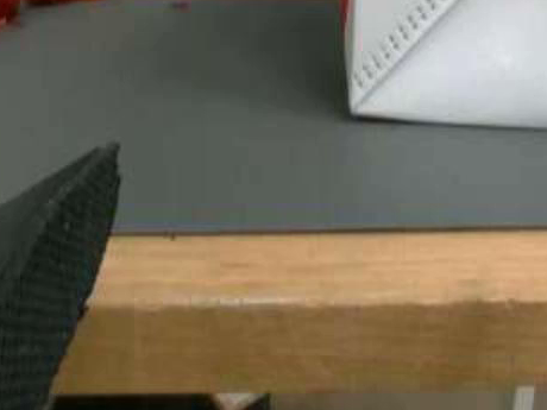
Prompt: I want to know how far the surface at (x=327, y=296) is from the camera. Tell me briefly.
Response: Around 15 cm.

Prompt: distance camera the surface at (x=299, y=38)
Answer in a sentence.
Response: Its depth is about 39 cm.

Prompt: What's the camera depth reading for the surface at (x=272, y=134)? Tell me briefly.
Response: About 24 cm from the camera.

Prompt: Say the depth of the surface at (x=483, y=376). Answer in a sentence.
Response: It's about 15 cm away.

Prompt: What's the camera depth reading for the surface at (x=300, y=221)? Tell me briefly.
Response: About 18 cm from the camera.

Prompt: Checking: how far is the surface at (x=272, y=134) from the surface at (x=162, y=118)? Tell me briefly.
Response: Straight line: 5 cm.

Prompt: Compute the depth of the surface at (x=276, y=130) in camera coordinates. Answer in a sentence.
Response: Its depth is about 25 cm.

